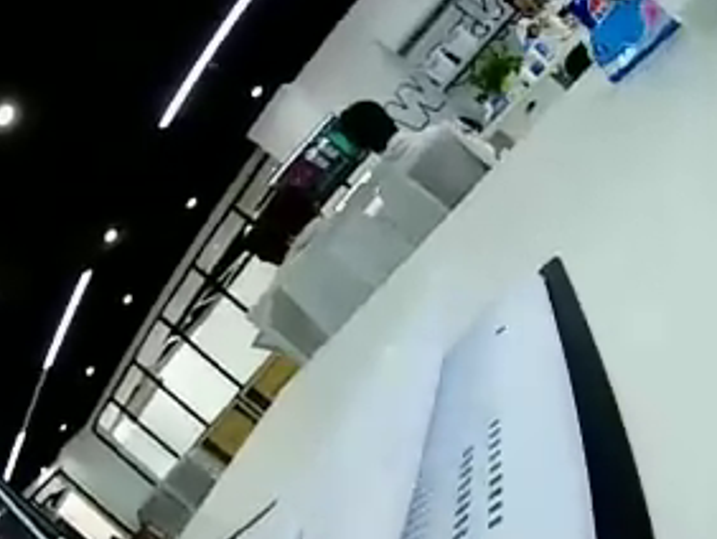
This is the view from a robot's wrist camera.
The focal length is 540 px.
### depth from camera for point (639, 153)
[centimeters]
~34.5 cm

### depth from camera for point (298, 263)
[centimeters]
~143.6 cm

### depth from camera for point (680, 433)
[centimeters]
~12.7 cm

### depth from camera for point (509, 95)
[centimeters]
~296.6 cm

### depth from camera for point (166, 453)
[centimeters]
~501.3 cm

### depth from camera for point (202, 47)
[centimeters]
~354.6 cm

